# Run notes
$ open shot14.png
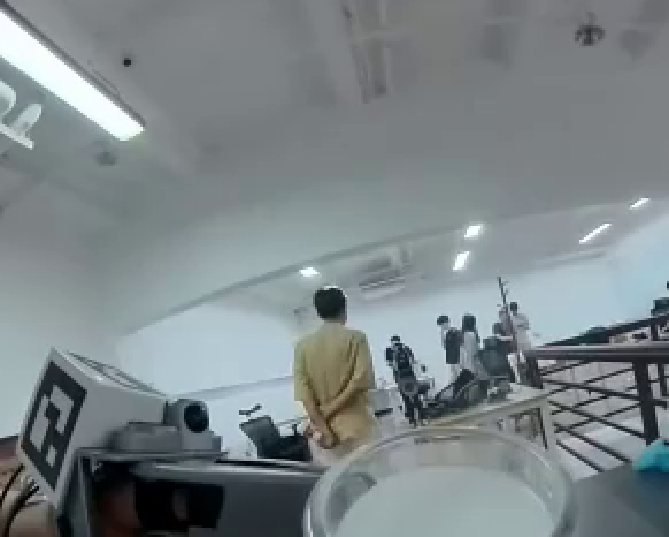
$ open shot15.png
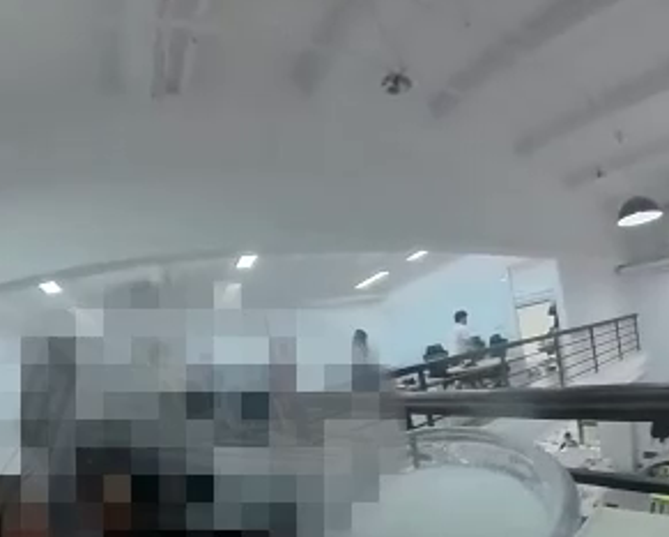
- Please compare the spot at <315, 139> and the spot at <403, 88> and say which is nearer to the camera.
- The spot at <403, 88>.
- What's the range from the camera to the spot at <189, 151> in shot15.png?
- 9.4 ft.
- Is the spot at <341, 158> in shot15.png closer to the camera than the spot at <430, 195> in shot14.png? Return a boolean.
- False
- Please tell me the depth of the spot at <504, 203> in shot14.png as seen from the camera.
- 9.3 ft.
